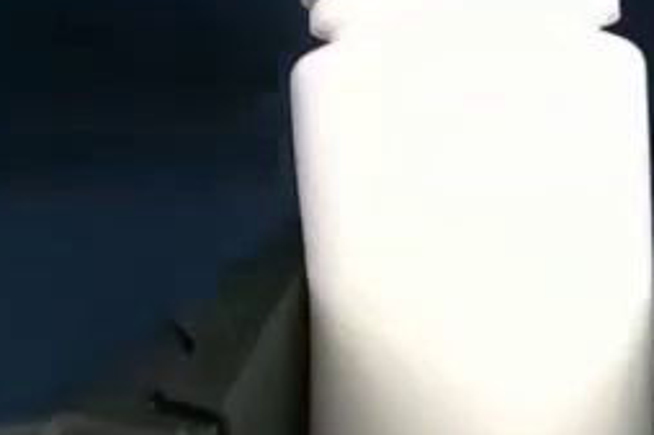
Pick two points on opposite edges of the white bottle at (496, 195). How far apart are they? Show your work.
Real span ≈ 3.6 cm
Edge pixels: (301, 204), (649, 189)
Span in the image = √((649 − 301)² + (204 − 189)²) = 348 px
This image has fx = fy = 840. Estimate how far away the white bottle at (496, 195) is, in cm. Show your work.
Depth = focal length × real span / span in the image = 840 × 3.6 / 348 = 8.7 cm
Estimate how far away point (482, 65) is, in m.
0.079
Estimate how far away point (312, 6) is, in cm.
9.3
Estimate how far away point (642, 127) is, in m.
0.089
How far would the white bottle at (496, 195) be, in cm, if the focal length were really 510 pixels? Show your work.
Depth = focal length × real span / span in the image = 510 × 3.6 / 348 = 5.3 cm
